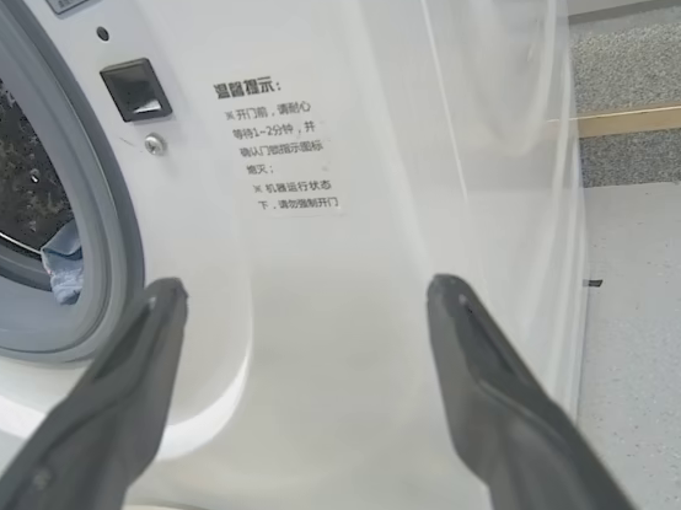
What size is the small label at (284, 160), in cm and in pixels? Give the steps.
True size ~ 4.8 cm
Opposite edges: (250, 78), (308, 214)
Size in the image = sqrt((308 - 250)**2 + (214 - 78)**2) = 148 px
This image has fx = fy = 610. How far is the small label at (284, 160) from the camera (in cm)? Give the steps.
Distance = focal length * true size / size in the image = 610 * 4.8 / 148 = 19.8 cm
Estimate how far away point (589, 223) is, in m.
0.783
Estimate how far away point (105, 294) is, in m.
0.314
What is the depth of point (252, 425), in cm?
30.0
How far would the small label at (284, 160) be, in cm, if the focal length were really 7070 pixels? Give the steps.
Distance = focal length * true size / size in the image = 7070 * 4.8 / 148 = 229.3 cm
